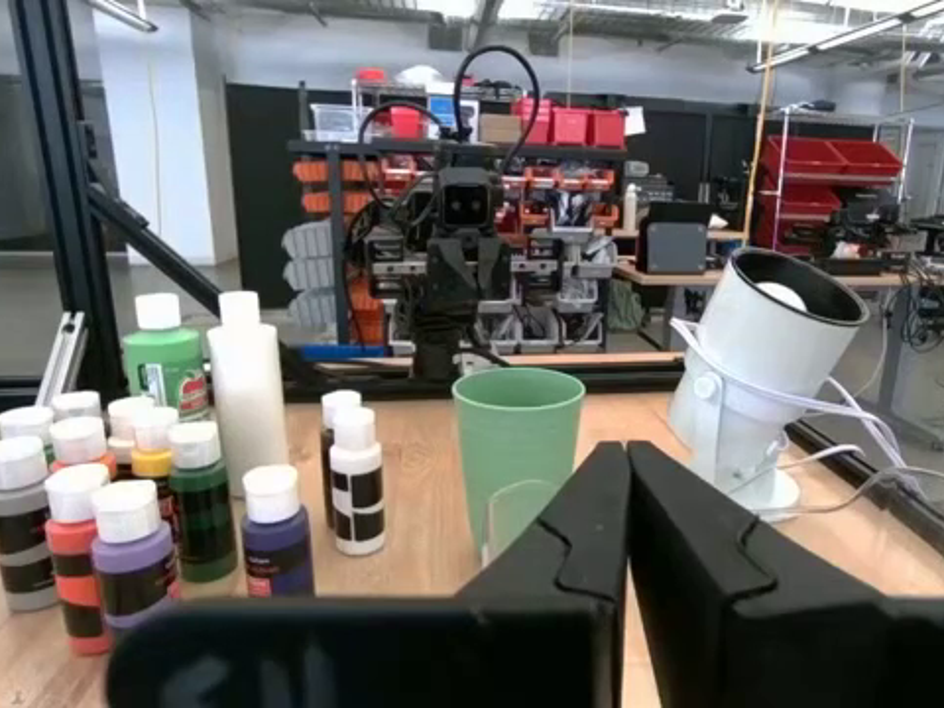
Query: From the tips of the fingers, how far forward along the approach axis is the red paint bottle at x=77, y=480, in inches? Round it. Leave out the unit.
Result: 7
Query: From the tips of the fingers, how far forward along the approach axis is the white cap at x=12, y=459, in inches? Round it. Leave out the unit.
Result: 9
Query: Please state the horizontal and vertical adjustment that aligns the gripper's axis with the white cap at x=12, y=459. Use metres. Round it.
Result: left: 0.32, then down: 0.12
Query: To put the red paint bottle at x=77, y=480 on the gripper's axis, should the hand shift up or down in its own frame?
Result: down
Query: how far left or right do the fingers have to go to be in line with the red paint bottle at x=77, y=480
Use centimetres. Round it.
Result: left: 26
